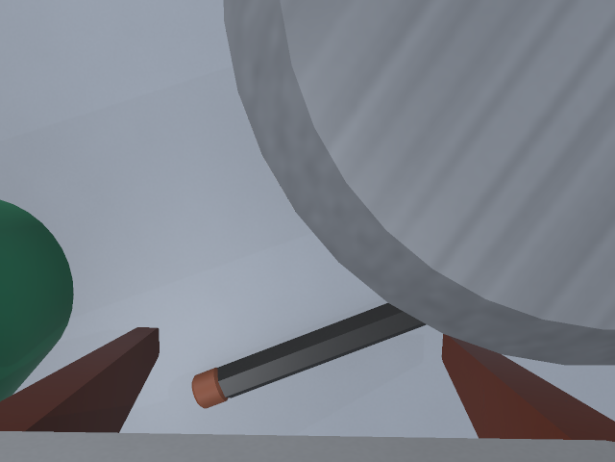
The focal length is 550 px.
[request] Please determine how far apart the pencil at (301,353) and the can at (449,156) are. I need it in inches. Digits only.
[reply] 5.4
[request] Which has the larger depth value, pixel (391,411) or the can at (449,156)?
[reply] pixel (391,411)
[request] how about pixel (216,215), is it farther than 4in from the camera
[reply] Yes.
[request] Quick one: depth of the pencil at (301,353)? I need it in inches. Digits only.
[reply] 6.5
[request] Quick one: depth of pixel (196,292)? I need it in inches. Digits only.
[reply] 6.8
